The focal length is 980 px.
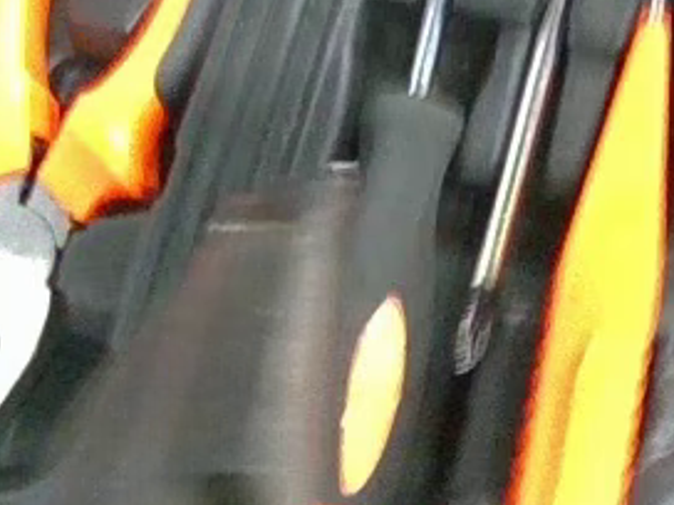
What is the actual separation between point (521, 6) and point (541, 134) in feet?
0.077

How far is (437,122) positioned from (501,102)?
0.012 meters

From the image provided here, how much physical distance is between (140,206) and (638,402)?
0.298 feet

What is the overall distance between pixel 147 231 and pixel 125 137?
0.058 feet

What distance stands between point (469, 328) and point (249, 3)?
6.9 centimetres

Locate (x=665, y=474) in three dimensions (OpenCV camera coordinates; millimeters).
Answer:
(51, 35, 152)

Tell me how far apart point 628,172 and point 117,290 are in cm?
8.8

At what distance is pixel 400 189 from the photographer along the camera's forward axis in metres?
0.165

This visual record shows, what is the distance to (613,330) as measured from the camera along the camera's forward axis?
154 millimetres

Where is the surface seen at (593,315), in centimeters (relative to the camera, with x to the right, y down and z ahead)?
(4.1, 1.0, 15.6)

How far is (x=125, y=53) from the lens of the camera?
0.182 m

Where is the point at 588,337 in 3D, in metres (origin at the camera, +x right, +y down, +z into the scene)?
(0.040, 0.014, 0.156)

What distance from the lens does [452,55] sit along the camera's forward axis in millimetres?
174

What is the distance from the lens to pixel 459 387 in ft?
0.537

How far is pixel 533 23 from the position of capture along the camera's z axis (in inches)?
6.69

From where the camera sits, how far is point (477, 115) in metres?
0.170

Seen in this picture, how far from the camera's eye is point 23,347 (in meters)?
0.172

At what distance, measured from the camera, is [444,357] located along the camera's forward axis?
0.164m
